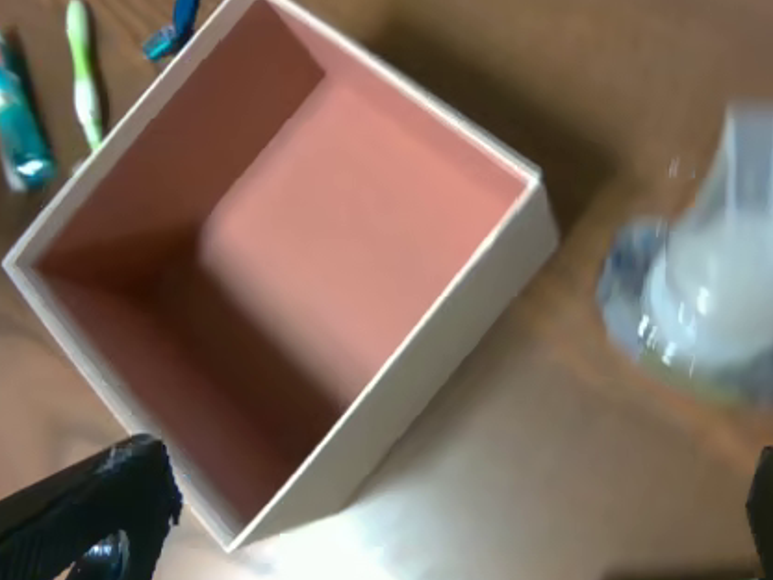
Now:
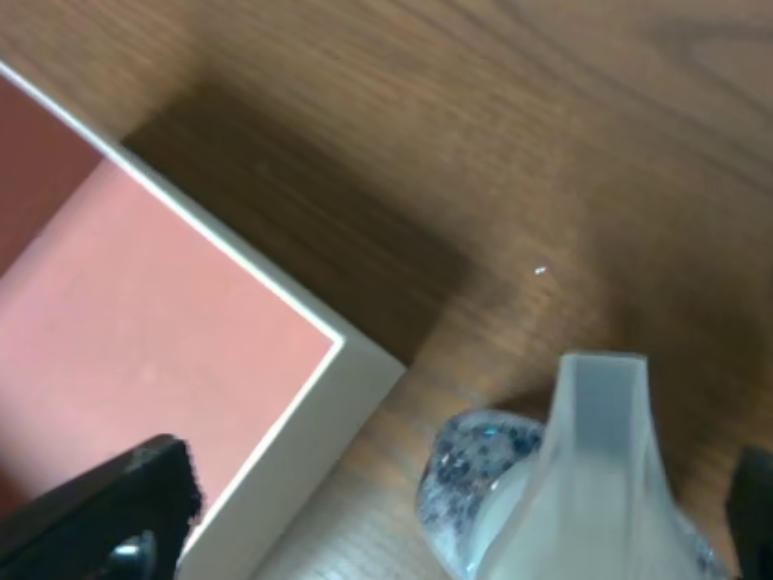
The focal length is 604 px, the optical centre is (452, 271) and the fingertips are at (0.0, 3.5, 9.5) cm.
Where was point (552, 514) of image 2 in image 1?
[717, 235]
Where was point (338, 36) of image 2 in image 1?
out of view
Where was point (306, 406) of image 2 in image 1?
[507, 231]
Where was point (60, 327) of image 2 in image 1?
[289, 208]
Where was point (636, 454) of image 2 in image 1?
out of view
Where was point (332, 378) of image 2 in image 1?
[525, 213]
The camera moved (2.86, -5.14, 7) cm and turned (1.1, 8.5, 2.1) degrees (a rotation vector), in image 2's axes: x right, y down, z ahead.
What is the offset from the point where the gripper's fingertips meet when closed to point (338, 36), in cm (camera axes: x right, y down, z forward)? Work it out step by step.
In image 1: out of view, so can't triangulate
Depth by eye ≈ 30.2 cm
Right of the camera ≈ -5.7 cm
Down from the camera ≈ -11.9 cm
Offset = (right, down, depth) − fingertips = (-5.7, -11.9, 30.2) − (0.0, 3.5, 9.5) = (-5.7, -15.4, 20.7) cm
Would closing now pinch that exact spot? no
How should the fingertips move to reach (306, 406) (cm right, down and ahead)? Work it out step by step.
In image 1: (507, 231)
Lens distortion: small
Without the rotation = (507, 231) rotated by (-1.1, -8.5, -2.1) degrees = (416, 242)
Shift in y = 242 − 406 = -164 px
Pixels from centre = 242 − 271 = -29 px
Depth = (focal length × move down − pixels from centre × move ahead) / shift = (604 × (-5.14) − (-29) × 7) / (-164) = (-3104.56 − (-203)) / (-164) = -2901.56 / (-164) = 17.7 cm
Right of the camera = (x − centre x) × depth / focal length = (306 − 452) × 17.7 / 604 = -4.3 cm
Down from the camera = (y − centre y) × depth / focal length = (406 − 271) × 17.7 / 604 = 4.0 cm
Offset = (right, down, depth) − fingertips = (-4.3, 4.0, 17.7) − (0.0, 3.5, 9.5) = (-4.3, 0.5, 8.2) cm
Would closing now pinch that exact spot? no
